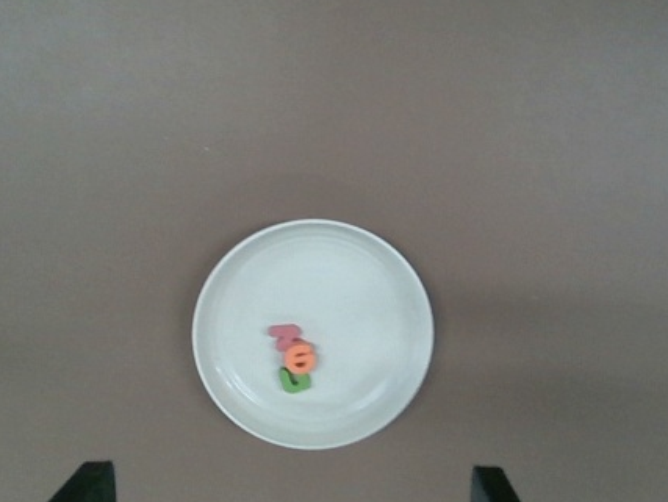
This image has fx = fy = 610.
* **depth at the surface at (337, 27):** 48.7 centimetres
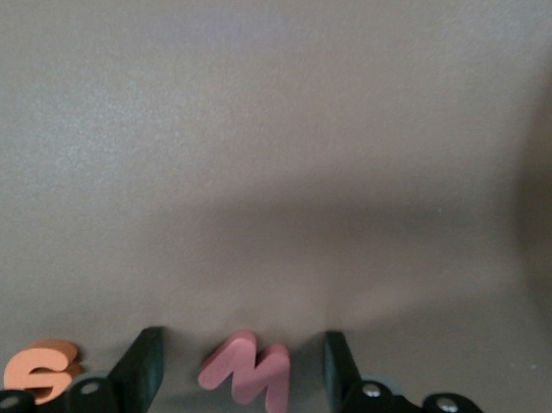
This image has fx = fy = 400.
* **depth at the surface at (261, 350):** 15.3 centimetres
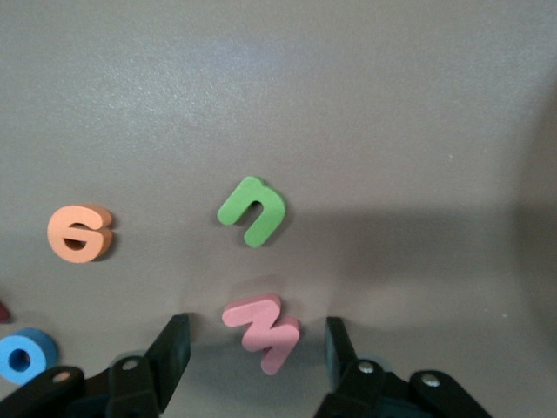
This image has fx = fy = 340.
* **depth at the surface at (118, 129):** 14.7 centimetres
